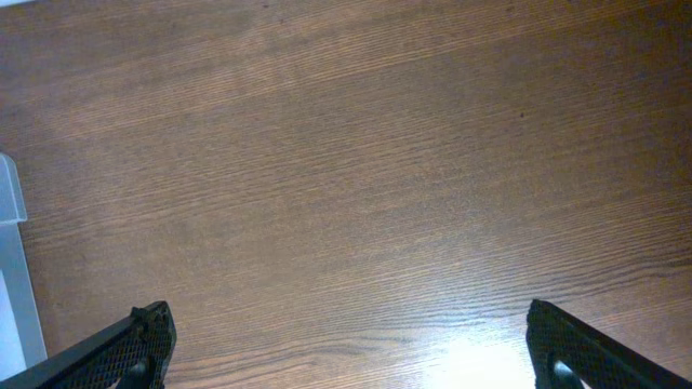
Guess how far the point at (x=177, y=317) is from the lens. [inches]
13.5 inches
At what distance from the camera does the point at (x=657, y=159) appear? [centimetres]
35.2 centimetres
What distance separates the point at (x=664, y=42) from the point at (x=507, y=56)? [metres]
0.163 metres
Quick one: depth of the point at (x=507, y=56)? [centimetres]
35.7 centimetres
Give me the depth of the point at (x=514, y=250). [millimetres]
347 millimetres
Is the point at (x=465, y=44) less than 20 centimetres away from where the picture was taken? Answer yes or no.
No
